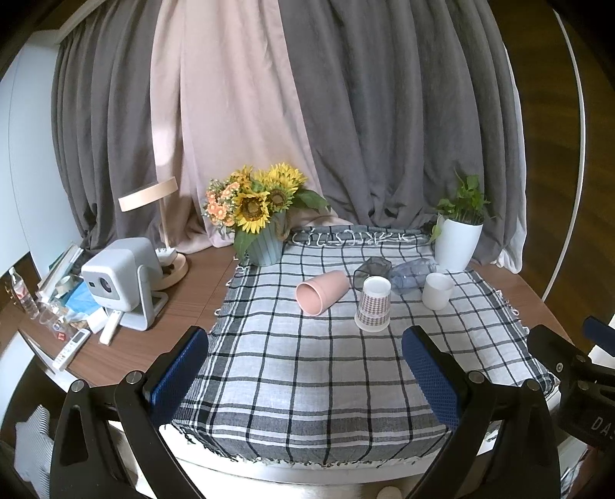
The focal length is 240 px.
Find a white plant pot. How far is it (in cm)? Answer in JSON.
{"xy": [457, 240], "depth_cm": 52.1}
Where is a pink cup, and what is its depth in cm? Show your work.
Position in the image: (317, 293)
Edges: (299, 304), (348, 279)
Size in the image = √((348 - 299)² + (304 - 279)²) = 55 px
True size ≈ 12.0 cm
Depth = focal length · true size / size in the image = 240 · 12.0 / 55 = 52.4 cm
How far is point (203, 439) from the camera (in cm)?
26.2
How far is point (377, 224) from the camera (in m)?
0.74
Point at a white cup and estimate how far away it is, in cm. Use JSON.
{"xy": [438, 288], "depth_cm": 44.3}
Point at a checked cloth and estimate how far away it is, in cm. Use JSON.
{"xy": [287, 385], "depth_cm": 34.0}
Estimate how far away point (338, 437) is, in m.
0.26
